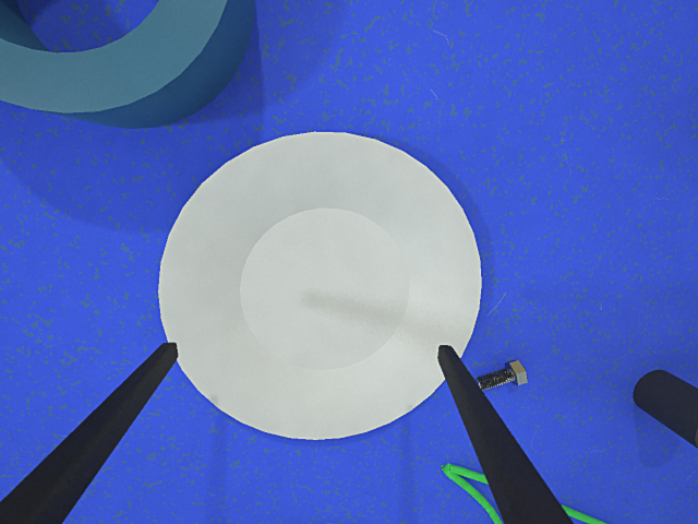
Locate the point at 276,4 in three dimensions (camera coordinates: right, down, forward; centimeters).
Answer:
(-3.1, -11.0, 16.0)

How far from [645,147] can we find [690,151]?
28 mm

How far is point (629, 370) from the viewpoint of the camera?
0.232 metres

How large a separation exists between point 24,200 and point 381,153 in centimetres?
15.8

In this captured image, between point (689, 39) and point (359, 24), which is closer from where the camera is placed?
point (359, 24)

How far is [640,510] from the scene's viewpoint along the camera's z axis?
26.2 centimetres

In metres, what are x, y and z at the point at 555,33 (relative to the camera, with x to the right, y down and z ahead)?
(0.098, -0.108, 0.178)

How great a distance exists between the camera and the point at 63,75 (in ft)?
0.379

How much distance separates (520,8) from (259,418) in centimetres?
23.3

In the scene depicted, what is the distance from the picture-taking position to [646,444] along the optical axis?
0.814ft

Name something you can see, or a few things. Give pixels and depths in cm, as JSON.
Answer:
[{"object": "cylinder", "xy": [670, 403], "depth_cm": 21.3}, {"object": "bolt", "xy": [504, 376], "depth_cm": 21.0}, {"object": "plate", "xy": [319, 285], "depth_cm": 18.8}]

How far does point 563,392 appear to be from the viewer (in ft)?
0.752

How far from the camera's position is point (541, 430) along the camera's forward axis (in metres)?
0.234

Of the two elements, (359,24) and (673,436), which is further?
(673,436)

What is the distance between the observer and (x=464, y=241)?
0.181 metres

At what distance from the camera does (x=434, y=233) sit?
0.181m

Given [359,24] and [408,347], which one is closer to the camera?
[359,24]

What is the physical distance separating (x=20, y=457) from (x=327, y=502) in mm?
165
